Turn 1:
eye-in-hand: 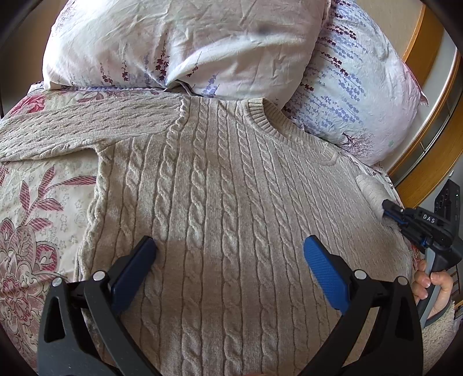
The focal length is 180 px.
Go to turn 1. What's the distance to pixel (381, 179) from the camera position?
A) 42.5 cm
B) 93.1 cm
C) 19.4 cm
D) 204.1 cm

A

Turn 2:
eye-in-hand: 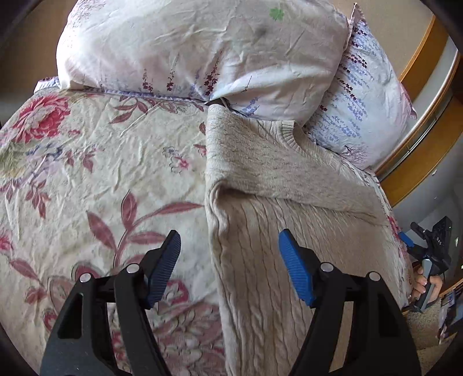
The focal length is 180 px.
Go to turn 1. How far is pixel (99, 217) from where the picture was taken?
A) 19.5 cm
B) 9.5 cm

B

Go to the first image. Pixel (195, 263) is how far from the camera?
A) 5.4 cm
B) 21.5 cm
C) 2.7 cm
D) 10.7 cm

D

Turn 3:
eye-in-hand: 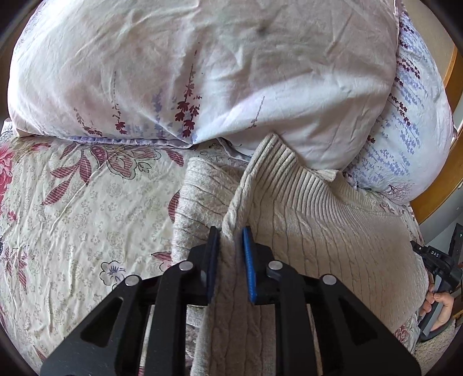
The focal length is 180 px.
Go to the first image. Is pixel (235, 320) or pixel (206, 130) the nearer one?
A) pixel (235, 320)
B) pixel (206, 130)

A

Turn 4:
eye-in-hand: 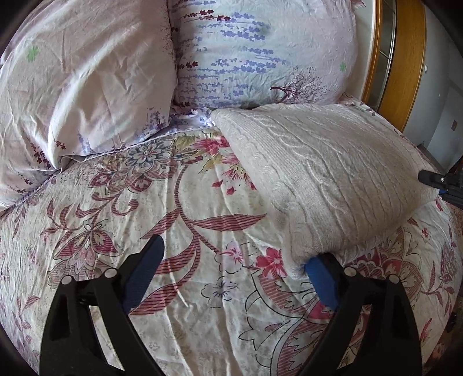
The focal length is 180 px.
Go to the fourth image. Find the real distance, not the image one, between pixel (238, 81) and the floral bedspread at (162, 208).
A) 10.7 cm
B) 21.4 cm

B

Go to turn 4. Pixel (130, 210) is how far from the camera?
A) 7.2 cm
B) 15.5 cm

B

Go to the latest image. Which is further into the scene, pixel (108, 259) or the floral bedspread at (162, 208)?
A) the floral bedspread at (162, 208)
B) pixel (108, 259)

A

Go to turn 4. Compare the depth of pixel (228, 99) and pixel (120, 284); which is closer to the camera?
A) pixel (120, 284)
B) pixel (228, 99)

A

